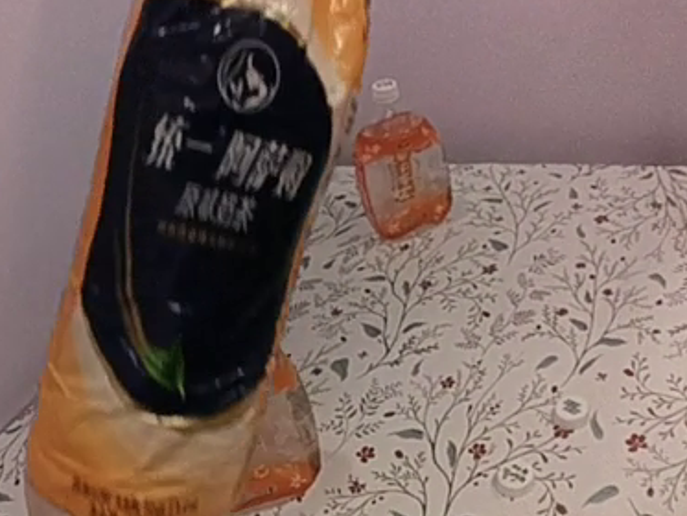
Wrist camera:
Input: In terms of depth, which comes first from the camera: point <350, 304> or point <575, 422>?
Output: Point <575, 422>
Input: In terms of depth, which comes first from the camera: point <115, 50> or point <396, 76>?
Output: Point <115, 50>
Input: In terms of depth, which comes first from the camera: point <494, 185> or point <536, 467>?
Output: Point <536, 467>
